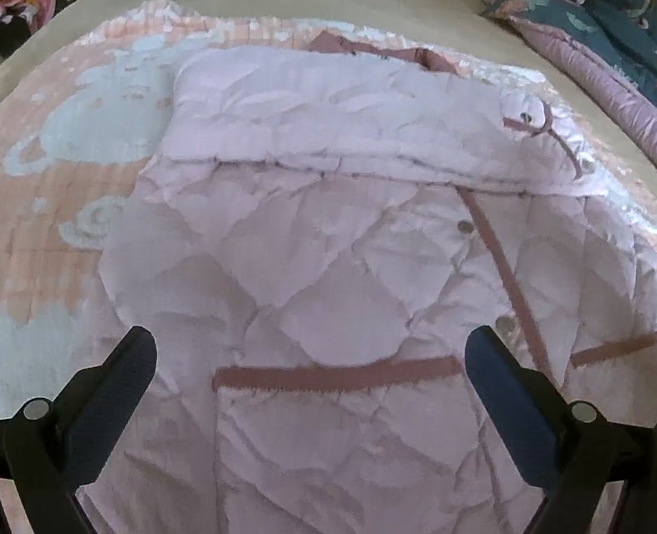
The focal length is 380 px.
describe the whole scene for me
A pale pink quilted garment with brown trim lies partly folded on a peach and white patterned cloth. Two dark gripper fingers reach in from the lower left and lower right. More fabric, some of it dark green and mauve, is bunched in the top right corner.

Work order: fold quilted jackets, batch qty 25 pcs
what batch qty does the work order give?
25 pcs

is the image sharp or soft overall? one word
soft

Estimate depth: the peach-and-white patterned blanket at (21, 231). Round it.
23 cm

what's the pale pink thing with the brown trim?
a quilted jacket

